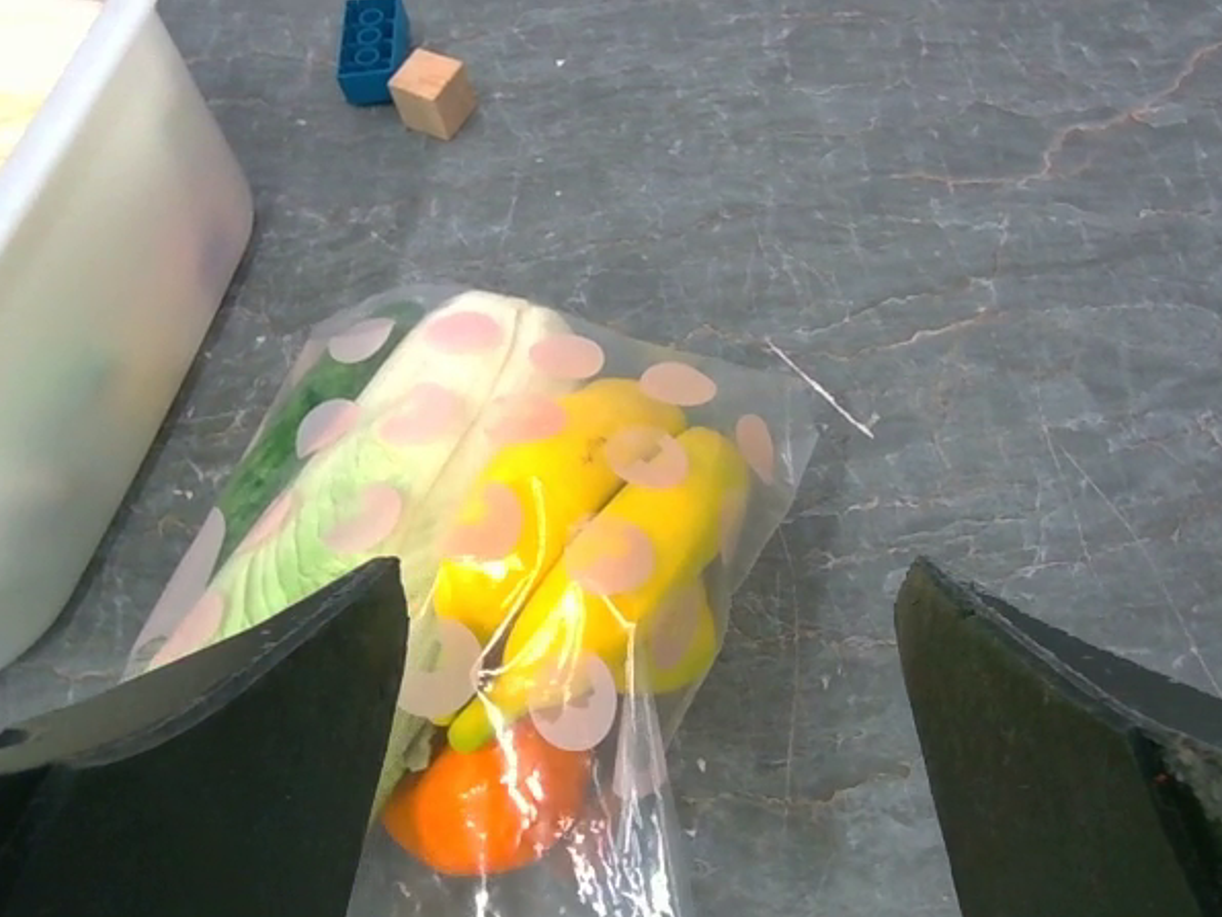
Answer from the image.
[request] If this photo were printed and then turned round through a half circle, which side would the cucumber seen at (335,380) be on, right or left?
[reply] Right.
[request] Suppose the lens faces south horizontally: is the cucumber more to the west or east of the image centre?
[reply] East.
